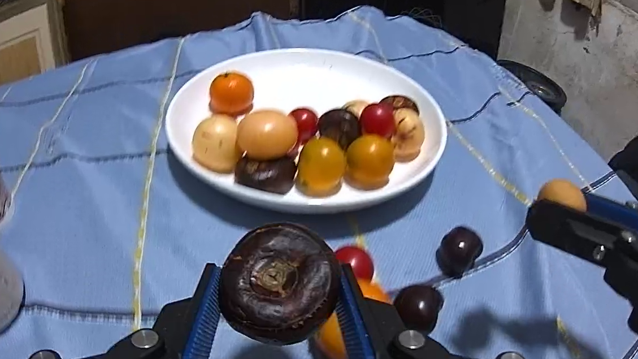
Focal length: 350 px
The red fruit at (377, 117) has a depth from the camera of 10 inches.
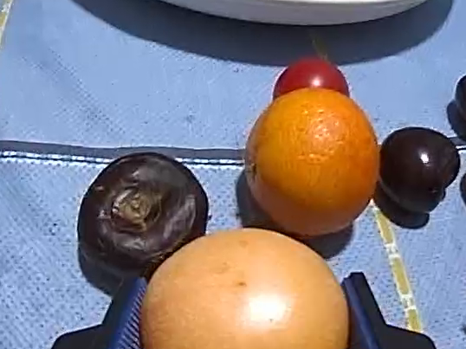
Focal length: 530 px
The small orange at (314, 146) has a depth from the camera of 6 inches.
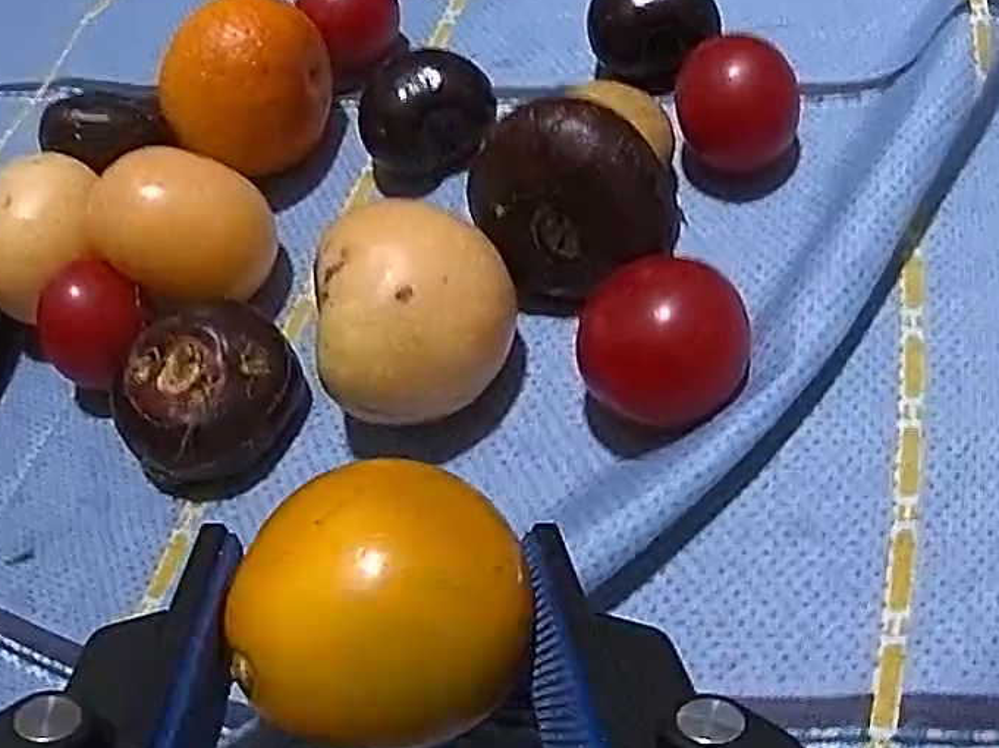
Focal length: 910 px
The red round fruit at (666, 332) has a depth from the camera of 6 inches.
